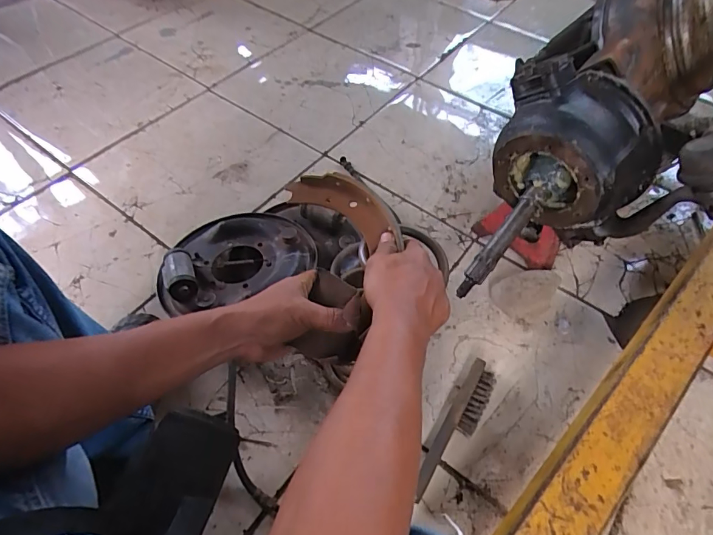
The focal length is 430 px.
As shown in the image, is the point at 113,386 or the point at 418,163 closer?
the point at 113,386

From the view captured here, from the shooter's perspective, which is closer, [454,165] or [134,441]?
[134,441]

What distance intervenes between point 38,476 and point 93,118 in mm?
896

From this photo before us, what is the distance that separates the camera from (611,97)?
50.8cm

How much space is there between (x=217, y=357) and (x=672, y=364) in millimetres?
576

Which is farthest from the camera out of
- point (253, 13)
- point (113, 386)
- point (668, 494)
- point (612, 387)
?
point (253, 13)

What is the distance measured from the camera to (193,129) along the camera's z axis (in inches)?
39.30

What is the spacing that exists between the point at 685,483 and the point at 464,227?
0.556 meters

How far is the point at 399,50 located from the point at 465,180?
0.404m

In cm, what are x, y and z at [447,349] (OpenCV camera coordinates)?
(16.0, 14.5, 75.6)

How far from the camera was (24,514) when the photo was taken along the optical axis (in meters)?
0.333

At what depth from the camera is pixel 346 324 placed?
0.427 meters

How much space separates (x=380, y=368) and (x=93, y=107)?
42.35 inches

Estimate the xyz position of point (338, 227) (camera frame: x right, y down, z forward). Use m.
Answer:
(-0.035, -0.075, 0.817)

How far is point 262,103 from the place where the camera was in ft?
3.466

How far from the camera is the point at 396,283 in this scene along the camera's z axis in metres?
0.391

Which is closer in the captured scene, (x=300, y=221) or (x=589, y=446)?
(x=589, y=446)

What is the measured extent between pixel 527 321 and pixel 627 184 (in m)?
0.330

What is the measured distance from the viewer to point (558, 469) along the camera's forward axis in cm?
50.1

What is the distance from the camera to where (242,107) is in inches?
40.85

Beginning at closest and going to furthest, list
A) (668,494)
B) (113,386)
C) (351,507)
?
(351,507), (113,386), (668,494)

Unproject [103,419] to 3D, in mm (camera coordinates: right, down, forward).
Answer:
(-208, 125, 354)

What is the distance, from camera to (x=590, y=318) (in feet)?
2.623
